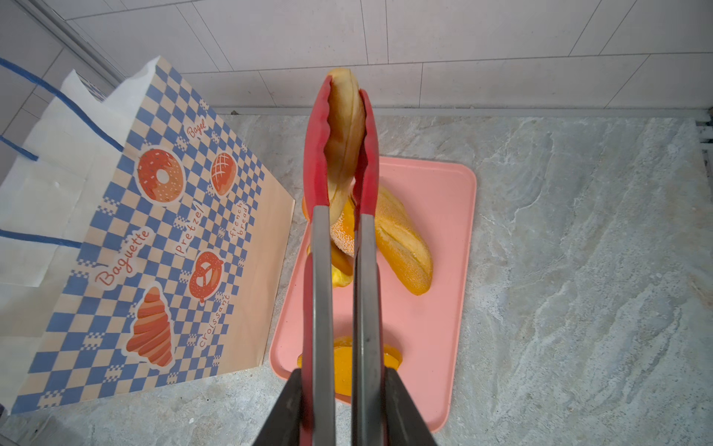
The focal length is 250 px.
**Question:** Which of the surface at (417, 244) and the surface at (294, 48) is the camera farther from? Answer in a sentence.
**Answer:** For the surface at (417, 244) versus the surface at (294, 48), the deeper object is the surface at (294, 48).

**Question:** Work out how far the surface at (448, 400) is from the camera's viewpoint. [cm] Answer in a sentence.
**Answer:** Looking through the camera, the surface at (448, 400) is about 32.5 centimeters away.

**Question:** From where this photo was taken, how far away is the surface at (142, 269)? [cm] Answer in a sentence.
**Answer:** The surface at (142, 269) has a depth from the camera of 22.2 centimeters.

